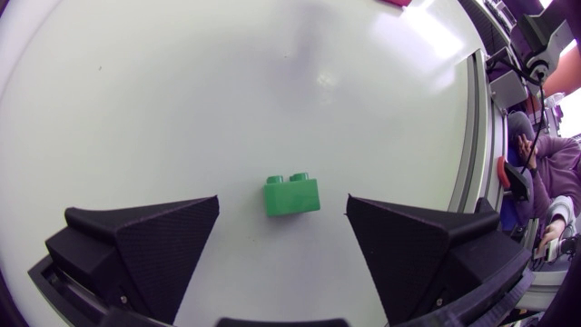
Query: Please report the distance between the lens and the small green brick. A rough figure will do. Reply in plain English.
Result: It's about 116 mm away.
Query: What would a ruler say the small green brick is, lengthwise? A rough figure will do. Reply in plain English.
Result: around 31 mm
Query: How wide should I open the fingers to get around the small green brick? A rough figure will do. Reply in plain English.
Result: 20 mm, roughly.
